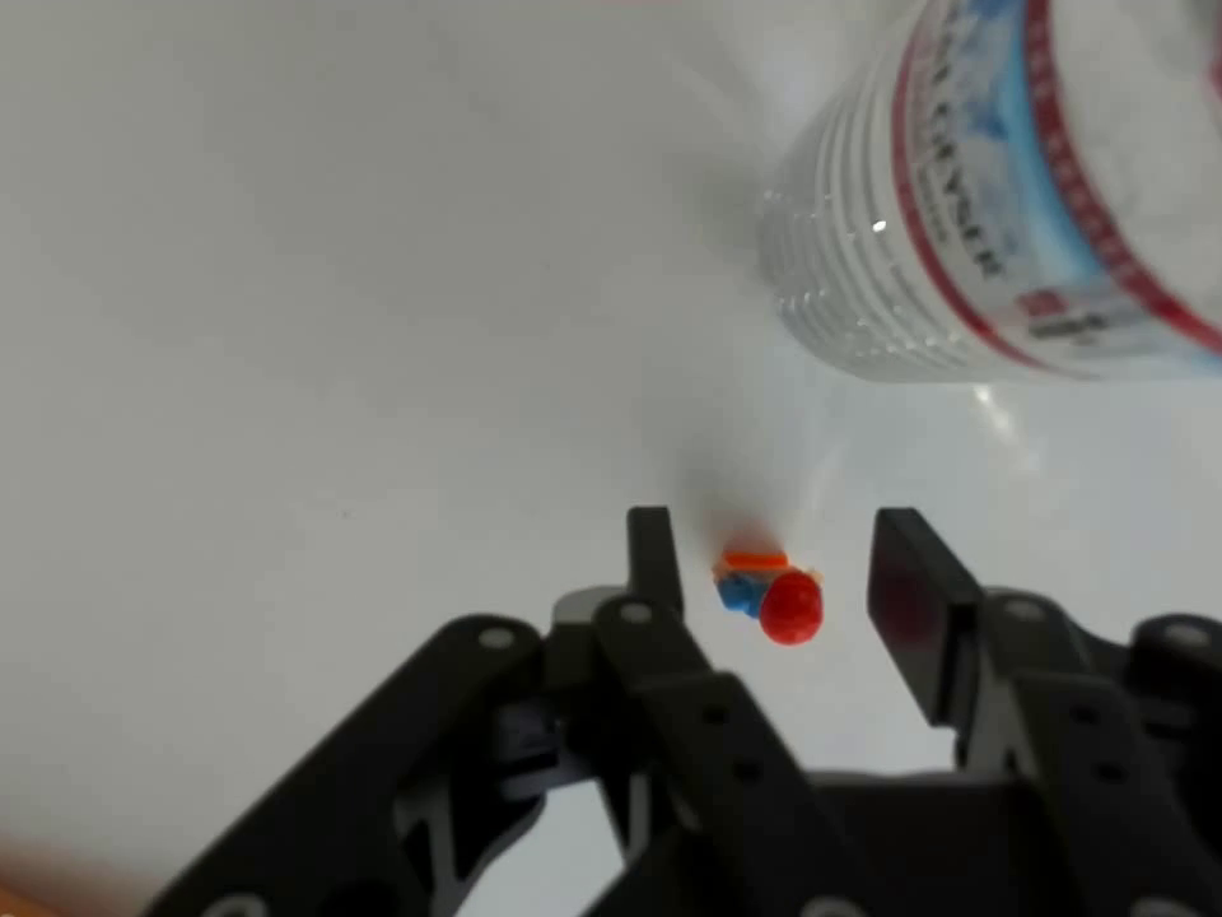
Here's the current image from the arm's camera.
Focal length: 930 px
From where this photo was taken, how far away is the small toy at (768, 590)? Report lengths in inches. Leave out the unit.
7.6
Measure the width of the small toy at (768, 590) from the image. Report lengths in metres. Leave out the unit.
0.015
